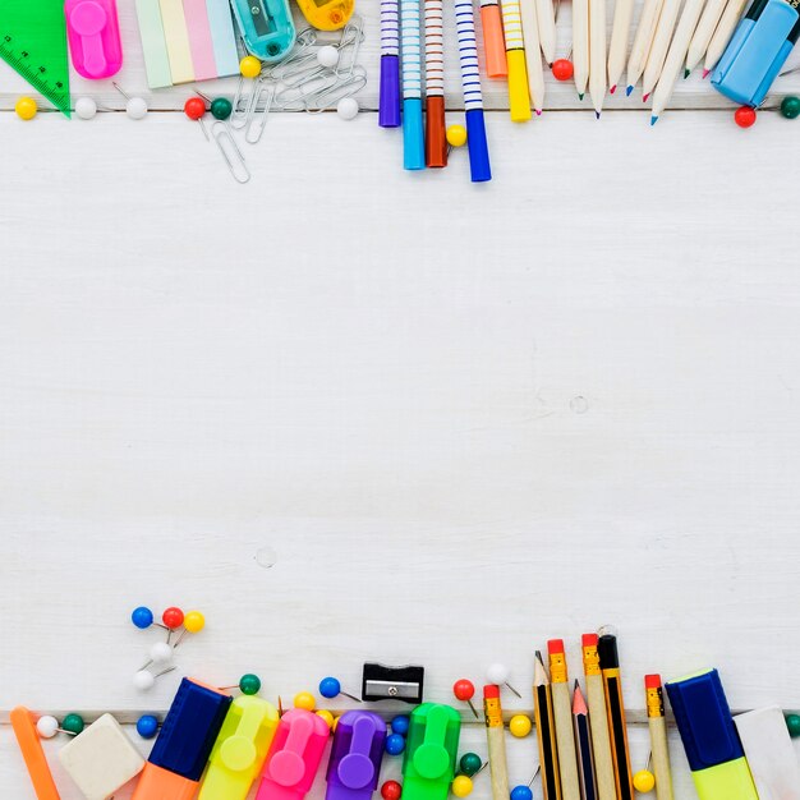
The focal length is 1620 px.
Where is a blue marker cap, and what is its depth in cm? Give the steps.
Pixel: (704, 720)
Edges: (690, 676), (718, 763)
Size in the image = sqrt((718 - 690)^2 + (763 - 676)^2) = 91 px
True size: about 3.7 cm
Depth = focal length * true size / size in the image = 1620 * 3.7 / 91 = 65.9 cm
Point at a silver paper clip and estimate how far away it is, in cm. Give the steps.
Pixel: (230, 152)
Edges: (216, 123), (246, 182)
Size in the image = sqrt((246 - 216)^2 + (182 - 123)^2) = 66 px
True size: about 2.8 cm
Depth = focal length * true size / size in the image = 1620 * 2.8 / 66 = 68.7 cm
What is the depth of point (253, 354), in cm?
68.3
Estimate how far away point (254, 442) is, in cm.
68.3
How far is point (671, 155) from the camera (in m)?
0.681
